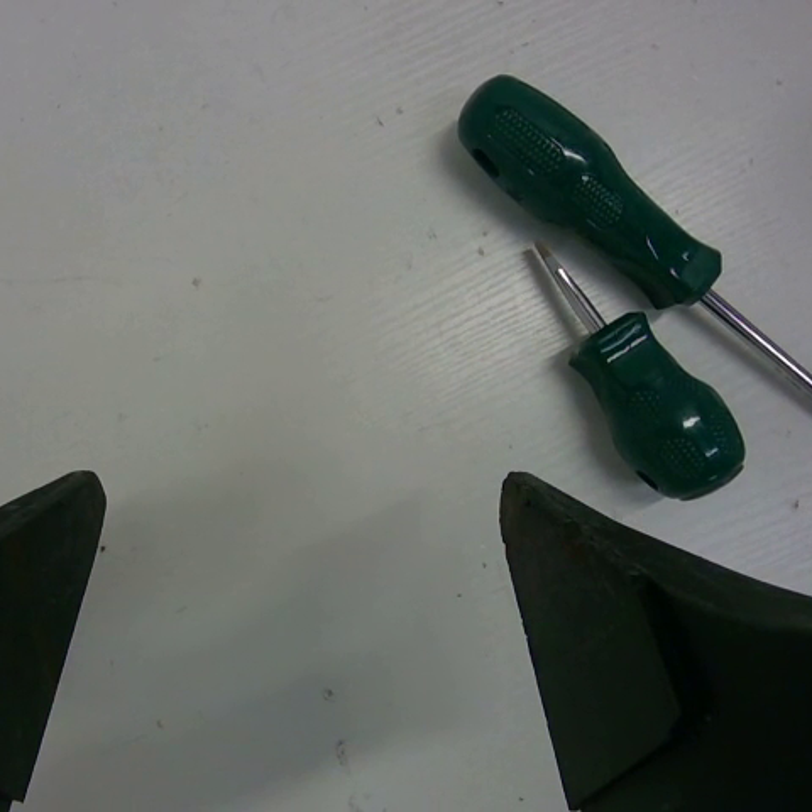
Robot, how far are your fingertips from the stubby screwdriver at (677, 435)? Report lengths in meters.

0.122 meters

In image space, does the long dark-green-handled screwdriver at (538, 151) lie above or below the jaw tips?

above

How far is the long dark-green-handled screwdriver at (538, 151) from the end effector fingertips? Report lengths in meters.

0.131 meters

